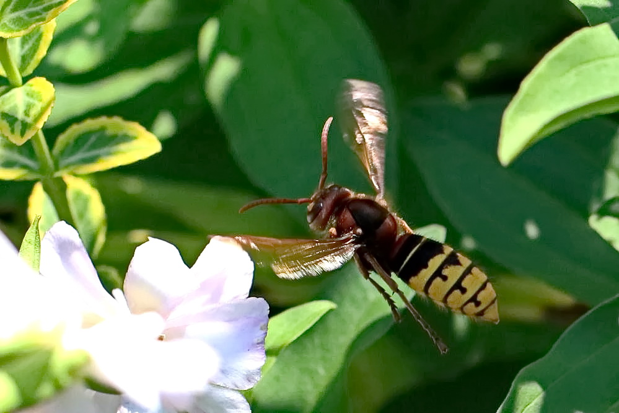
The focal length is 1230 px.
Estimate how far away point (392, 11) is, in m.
0.232
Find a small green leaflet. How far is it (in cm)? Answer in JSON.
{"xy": [103, 146], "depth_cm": 17.1}
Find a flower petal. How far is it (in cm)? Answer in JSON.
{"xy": [146, 359], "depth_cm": 11.6}
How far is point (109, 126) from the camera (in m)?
0.170
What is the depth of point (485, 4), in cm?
23.6
